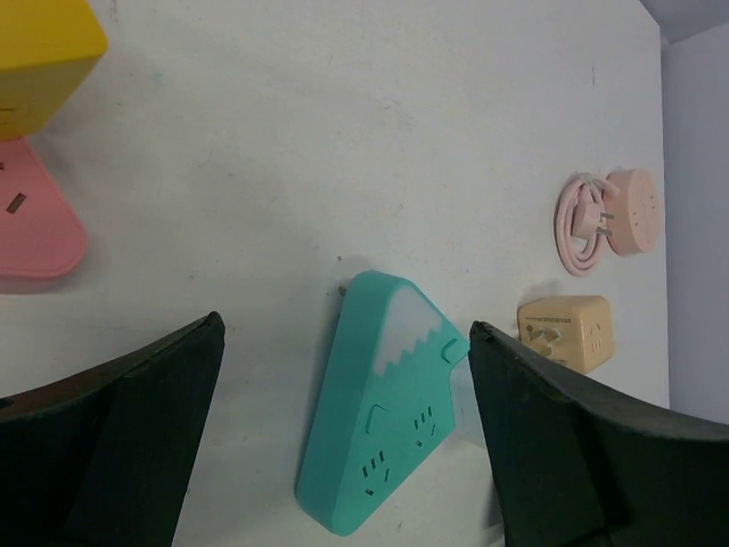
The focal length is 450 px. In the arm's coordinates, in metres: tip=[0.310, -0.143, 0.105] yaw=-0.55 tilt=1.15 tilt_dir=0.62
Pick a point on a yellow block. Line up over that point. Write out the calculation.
Yellow block: pixel (46, 46)
Spot straight below the gripper: (227, 327)
Error right in the picture ≈ -0.087 m
Error up in the picture ≈ 0.064 m
Picture right, in the arm's axes = (cos(yaw), sin(yaw)) = (cos(-0.55), sin(-0.55)) = (0.853, -0.523)
Picture up, in the arm's axes = (-sin(yaw), cos(yaw)) = (0.523, 0.853)
Move = error right · picture right + error up · picture up = -0.087 · (0.853, -0.523) + 0.064 · (0.523, 0.853) = (-0.041, 0.100) m
New position = tip + move = (0.310, -0.143) + (-0.041, 0.100) = (0.269, -0.043) m
Distance to move = √((-0.041)² + 0.100²) = 0.108 m
Lined up already (within 0.02 m)? 0.108 ≥ 0.02, so no
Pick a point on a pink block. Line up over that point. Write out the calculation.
Pink block: pixel (34, 222)
Spot straight below the gripper: (227, 327)
Error right in the picture ≈ -0.083 m
Error up in the picture ≈ 0.034 m
Picture right, in the arm's axes = (cos(yaw), sin(yaw)) = (cos(-0.55), sin(-0.55)) = (0.853, -0.523)
Picture up, in the arm's axes = (-sin(yaw), cos(yaw)) = (0.523, 0.853)
Move = error right · picture right + error up · picture up = -0.083 · (0.853, -0.523) + 0.034 · (0.523, 0.853) = (-0.053, 0.072) m
New position = tip + move = (0.310, -0.143) + (-0.053, 0.072) = (0.257, -0.071) m
Distance to move = √((-0.053)² + 0.072²) = 0.089 m
Lined up already (within 0.02 m)? 0.089 ≥ 0.02, so no
